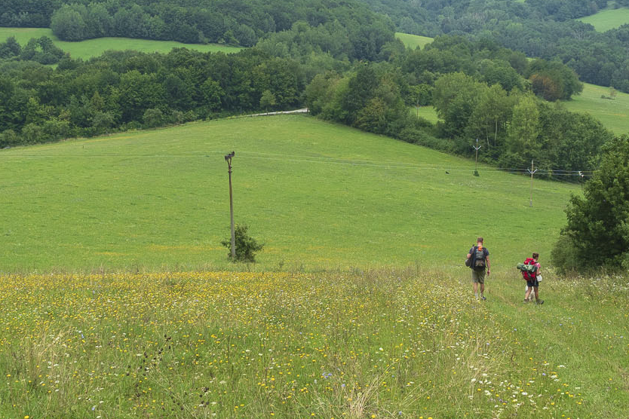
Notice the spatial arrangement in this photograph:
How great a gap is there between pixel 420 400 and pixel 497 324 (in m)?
6.67

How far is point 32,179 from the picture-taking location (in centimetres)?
7201

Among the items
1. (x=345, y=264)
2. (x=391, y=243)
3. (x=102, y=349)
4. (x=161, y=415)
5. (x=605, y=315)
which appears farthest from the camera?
(x=391, y=243)

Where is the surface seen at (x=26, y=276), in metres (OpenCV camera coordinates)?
(-9.13, 2.11, 23.50)

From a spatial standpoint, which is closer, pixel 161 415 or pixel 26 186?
pixel 161 415

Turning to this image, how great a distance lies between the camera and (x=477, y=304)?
19838 millimetres

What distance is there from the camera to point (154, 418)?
926 cm

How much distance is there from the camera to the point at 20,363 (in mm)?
10716

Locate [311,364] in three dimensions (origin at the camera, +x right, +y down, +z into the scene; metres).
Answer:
(-0.06, 2.44, 11.93)

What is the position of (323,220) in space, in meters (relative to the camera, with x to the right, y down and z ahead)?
(0.74, 0.95, 65.32)

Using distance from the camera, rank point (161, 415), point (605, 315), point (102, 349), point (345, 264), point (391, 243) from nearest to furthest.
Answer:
point (161, 415), point (102, 349), point (605, 315), point (345, 264), point (391, 243)

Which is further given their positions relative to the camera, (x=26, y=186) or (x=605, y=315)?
(x=26, y=186)

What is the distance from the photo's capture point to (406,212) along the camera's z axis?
69584 mm

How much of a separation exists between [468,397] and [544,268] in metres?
38.0

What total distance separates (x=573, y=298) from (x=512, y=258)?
103 feet

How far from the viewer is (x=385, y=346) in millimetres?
13496

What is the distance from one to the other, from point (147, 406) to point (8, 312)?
21.0 ft

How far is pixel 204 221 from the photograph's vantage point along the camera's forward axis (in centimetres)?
6275

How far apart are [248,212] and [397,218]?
43.6 ft

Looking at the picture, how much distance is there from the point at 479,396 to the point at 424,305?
691 cm

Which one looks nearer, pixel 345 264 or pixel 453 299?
pixel 453 299

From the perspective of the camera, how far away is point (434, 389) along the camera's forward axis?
10.9 metres

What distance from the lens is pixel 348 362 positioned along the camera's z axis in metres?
12.0
